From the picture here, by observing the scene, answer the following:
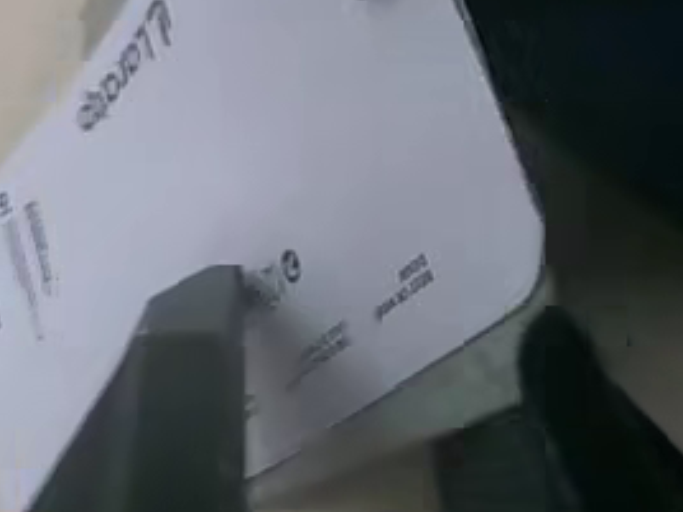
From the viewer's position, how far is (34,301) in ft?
0.459

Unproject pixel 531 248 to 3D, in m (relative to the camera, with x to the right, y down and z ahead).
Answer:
(0.014, -0.001, 0.079)

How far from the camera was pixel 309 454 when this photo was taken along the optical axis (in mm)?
98

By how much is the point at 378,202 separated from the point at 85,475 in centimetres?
3.6

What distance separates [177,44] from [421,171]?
4.4 cm

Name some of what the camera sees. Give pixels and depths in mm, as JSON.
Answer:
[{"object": "white paper tag", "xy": [222, 149], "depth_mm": 108}]

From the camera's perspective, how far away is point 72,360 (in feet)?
0.432

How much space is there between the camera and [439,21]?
3.27 inches

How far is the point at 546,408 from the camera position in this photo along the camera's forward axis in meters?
0.074

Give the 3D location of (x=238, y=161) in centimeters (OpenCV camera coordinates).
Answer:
(-1.1, -1.0, 10.6)

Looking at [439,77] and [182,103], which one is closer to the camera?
[439,77]

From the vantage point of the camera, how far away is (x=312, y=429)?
97 mm

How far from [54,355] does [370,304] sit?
6.2cm

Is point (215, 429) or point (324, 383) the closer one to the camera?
point (215, 429)

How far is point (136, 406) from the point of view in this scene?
70 millimetres

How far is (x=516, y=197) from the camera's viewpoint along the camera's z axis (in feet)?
0.264

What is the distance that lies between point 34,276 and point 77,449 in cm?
7.5

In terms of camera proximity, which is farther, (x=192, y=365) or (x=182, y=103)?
(x=182, y=103)
